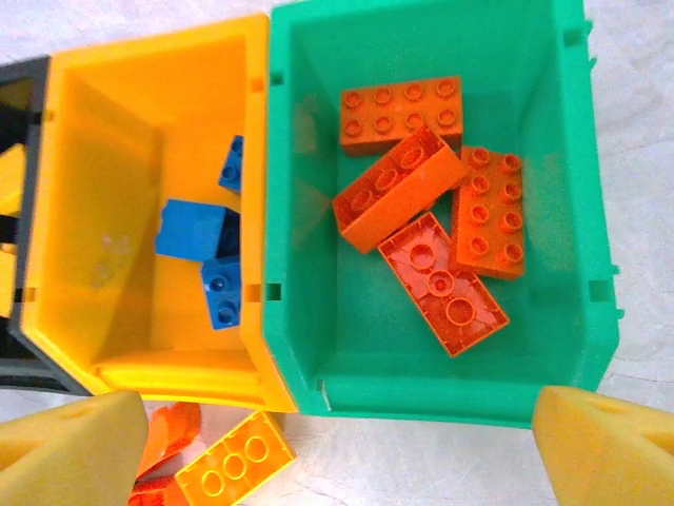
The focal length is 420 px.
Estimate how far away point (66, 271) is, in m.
0.20
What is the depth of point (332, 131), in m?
0.23
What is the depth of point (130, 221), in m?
0.24
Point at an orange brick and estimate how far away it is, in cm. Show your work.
Pixel: (380, 115)
Edges: (340, 120), (463, 112)
Size in pixels = √((463 - 340)² + (120 - 112)²) = 123 px
Actual size ≈ 6.3 cm
Depth = focal length · actual size / size in pixels = 420 · 6.3 / 123 = 21.5 cm
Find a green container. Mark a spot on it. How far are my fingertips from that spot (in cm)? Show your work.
Where the fingertips would meet: at (338, 410), depth ≈ 9.3 cm
Green container: at (356, 352), depth ≈ 22.2 cm
Forward = object depth - fingertip depth = 22.2 - 9.3 = 12.9 cm
Right of the fingertips ≈ 1.2 cm
Down from the fingertips ≈ 1.8 cm
Total distance = √(forward² + right² + down²) = √(12.9² + 1.2² + 1.8²) = 13.1 cm
